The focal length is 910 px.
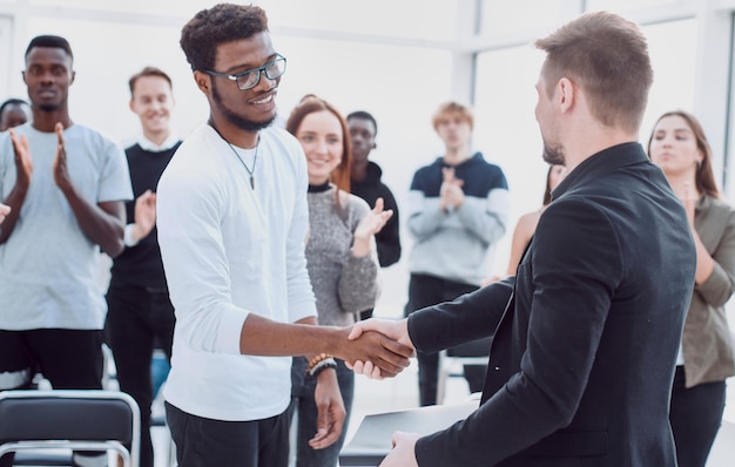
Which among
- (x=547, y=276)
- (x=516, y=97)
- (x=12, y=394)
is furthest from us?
(x=516, y=97)

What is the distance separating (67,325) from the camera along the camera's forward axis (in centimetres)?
313

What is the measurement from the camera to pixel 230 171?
2.02m

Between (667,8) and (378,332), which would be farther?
(667,8)

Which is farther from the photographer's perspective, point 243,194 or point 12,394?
point 12,394

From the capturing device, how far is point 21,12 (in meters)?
5.41

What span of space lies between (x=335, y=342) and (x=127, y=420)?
873mm

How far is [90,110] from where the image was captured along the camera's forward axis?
5516mm

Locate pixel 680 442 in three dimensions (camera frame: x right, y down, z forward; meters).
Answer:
(1.01, 0.67, 2.93)

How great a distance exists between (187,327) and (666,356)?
0.99m

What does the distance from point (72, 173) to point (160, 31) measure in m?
2.65

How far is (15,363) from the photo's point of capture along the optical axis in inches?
123

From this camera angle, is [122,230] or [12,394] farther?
[122,230]

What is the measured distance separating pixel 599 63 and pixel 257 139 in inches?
37.2

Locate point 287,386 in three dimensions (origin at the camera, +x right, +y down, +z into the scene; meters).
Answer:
(-0.19, 0.36, 2.14)

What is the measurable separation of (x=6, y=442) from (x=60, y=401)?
0.24 meters

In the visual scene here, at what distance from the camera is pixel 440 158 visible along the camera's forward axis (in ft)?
16.9

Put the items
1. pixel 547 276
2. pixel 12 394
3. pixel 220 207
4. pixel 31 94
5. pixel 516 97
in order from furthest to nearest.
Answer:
pixel 516 97 → pixel 31 94 → pixel 12 394 → pixel 220 207 → pixel 547 276

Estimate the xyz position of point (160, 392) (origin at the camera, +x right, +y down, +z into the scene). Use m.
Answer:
(-1.10, 0.85, 4.85)

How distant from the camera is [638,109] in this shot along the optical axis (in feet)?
4.93

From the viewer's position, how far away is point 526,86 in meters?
5.92

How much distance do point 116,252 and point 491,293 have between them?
1816mm

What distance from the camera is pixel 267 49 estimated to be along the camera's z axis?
210 centimetres
